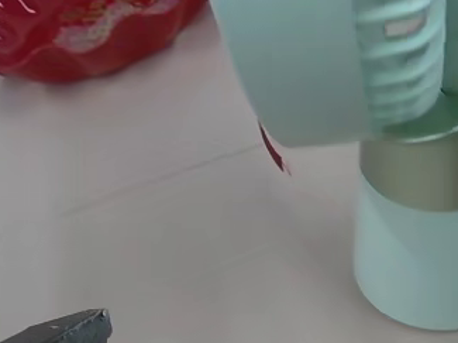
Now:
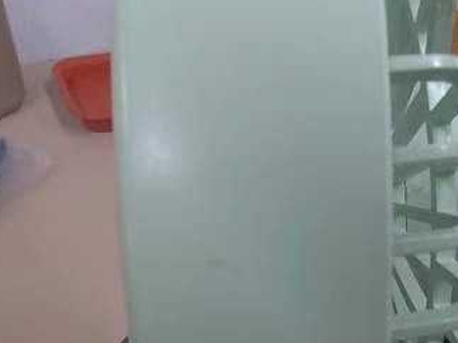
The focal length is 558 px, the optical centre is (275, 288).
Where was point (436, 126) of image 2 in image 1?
out of view
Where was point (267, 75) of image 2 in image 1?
out of view
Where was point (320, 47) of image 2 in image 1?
out of view
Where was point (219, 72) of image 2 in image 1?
out of view
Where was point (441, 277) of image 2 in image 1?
out of view
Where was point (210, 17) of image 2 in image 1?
out of view
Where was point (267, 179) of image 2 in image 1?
out of view
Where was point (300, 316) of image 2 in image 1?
out of view
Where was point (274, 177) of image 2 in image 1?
out of view
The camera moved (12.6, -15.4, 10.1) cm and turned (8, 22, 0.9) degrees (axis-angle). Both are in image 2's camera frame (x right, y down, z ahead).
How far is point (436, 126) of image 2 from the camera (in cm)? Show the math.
In image 1: out of view, so can't triangulate
Depth by eye ≈ 6.9 cm
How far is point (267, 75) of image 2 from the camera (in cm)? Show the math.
In image 1: out of view, so can't triangulate
Depth by eye ≈ 5.5 cm
